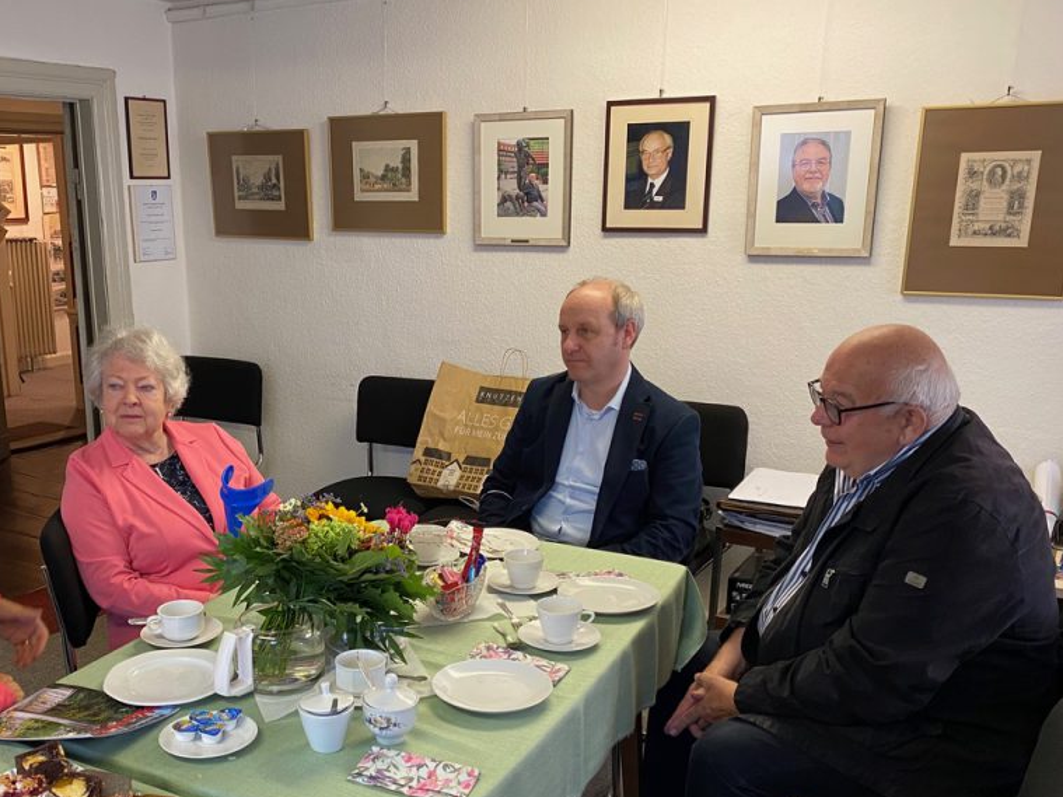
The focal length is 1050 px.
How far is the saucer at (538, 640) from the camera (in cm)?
190.8
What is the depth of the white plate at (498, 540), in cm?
242.2
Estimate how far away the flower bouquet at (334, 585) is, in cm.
169.3
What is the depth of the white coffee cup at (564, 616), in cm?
187.3
